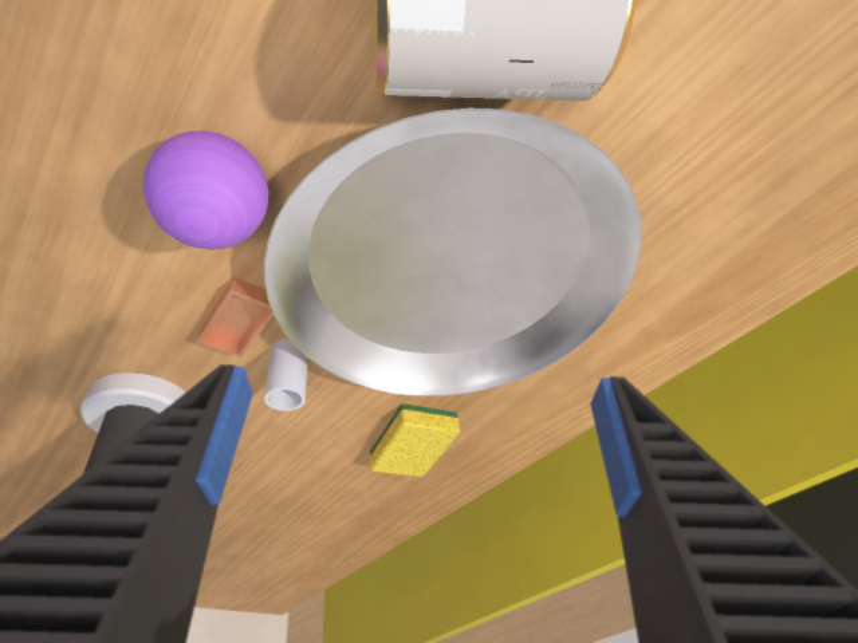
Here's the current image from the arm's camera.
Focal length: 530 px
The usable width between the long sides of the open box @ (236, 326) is 3.1 centimetres.
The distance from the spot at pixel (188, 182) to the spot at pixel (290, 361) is 19.5 centimetres.
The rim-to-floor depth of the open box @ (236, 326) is 1.1 centimetres.
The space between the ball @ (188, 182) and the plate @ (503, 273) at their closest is 0.7 centimetres.
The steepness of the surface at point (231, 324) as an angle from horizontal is 0°.
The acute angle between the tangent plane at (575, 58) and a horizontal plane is 9°.
